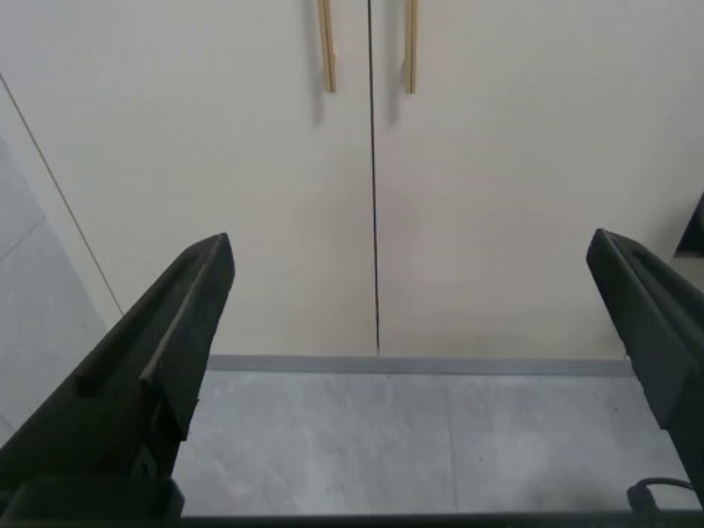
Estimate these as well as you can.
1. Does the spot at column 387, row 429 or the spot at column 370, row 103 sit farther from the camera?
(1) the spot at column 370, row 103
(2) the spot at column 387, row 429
(2) the spot at column 387, row 429
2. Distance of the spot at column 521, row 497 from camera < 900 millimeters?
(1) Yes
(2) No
(1) Yes
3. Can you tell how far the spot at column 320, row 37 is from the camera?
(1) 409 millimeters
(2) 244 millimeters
(1) 409 millimeters
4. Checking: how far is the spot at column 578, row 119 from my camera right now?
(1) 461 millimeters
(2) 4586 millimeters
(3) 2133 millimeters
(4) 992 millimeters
(1) 461 millimeters
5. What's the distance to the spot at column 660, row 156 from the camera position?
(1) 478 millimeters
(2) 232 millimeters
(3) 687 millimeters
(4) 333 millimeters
(1) 478 millimeters
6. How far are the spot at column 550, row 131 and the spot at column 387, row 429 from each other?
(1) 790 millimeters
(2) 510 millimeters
(2) 510 millimeters
